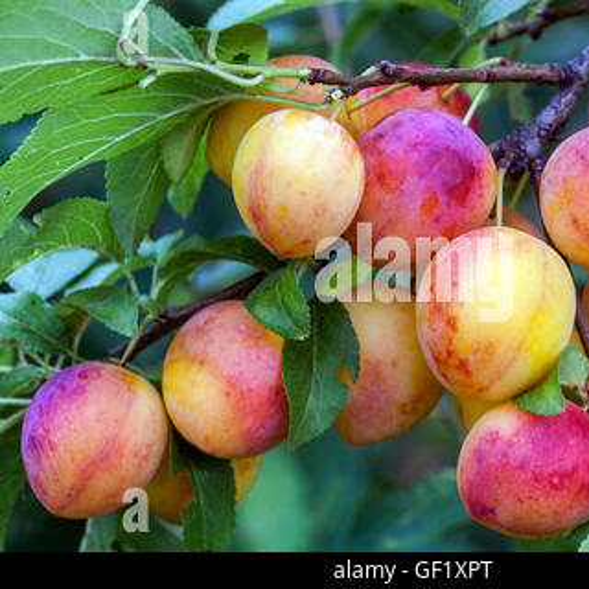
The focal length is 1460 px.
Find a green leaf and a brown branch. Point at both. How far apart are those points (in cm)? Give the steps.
Green leaf: pixel (319, 370), depth ≈ 37.5 cm
Brown branch: pixel (442, 76), depth ≈ 35.9 cm
Difference in the image plane ≈ 8.0 cm
Depth difference = 37.5 - 35.9 = 1.6 cm
Straight-line distance = sqrt(difference in the image plane^2 + depth difference^2) = sqrt(8.0^2 + 1.6^2) = 8.2 cm
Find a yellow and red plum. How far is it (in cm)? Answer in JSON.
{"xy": [494, 311], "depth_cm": 34.3}
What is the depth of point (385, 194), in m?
0.356
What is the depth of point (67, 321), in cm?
42.2
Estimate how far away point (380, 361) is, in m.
0.389
